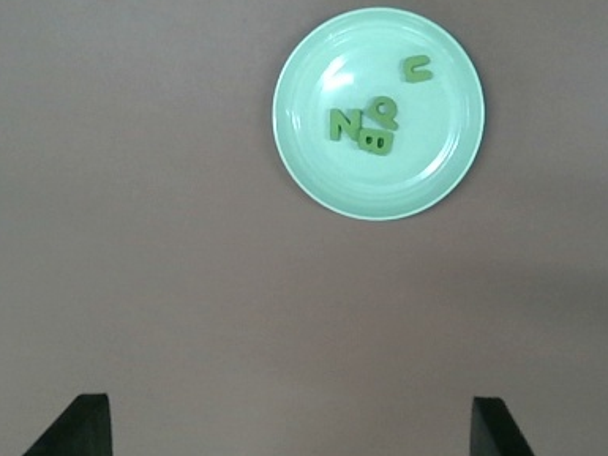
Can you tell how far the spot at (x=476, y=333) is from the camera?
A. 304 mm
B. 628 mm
B

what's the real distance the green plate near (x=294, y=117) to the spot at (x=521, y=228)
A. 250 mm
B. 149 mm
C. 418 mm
A

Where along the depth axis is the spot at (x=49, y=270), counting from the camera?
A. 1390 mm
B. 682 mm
B

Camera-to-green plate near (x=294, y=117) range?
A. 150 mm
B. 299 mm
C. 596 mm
C

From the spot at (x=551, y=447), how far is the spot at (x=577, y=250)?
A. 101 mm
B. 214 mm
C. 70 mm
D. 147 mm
B

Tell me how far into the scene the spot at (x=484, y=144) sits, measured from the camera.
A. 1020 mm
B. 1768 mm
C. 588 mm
C

